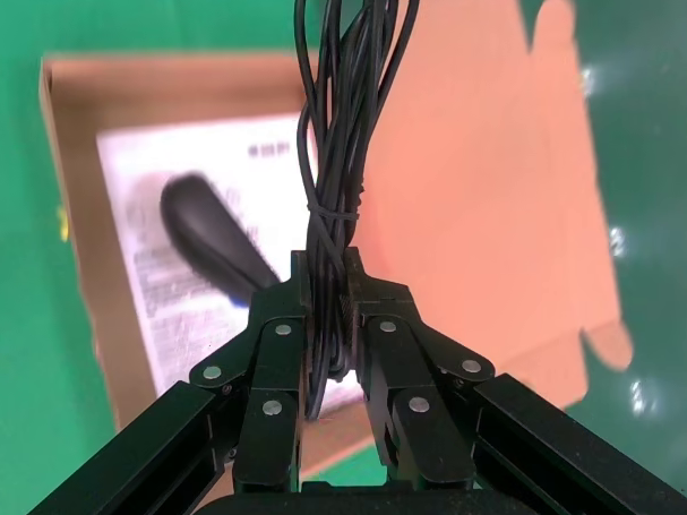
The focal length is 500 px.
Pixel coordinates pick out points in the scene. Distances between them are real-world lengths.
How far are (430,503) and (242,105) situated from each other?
12.17 inches

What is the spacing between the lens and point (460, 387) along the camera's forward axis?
10.1cm

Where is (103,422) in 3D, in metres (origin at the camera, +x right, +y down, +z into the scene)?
(-0.141, 0.097, 0.276)

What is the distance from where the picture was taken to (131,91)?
0.924ft

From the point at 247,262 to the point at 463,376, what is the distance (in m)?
0.228

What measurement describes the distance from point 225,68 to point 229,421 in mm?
277

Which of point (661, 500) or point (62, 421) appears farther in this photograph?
point (62, 421)

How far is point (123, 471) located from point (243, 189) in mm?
273

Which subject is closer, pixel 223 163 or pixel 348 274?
pixel 348 274

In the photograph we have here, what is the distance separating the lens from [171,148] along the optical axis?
303 mm

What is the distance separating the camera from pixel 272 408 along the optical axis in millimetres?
88

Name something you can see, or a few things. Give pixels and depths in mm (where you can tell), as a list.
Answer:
- mouse (208, 230): 299 mm
- cord (334, 121)

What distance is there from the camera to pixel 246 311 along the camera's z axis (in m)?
0.324

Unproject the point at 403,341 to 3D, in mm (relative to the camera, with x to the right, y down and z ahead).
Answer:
(13, 19, 111)

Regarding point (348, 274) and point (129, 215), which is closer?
point (348, 274)

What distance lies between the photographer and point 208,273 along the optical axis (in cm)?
30.4

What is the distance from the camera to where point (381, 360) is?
0.103m

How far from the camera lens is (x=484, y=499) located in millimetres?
67
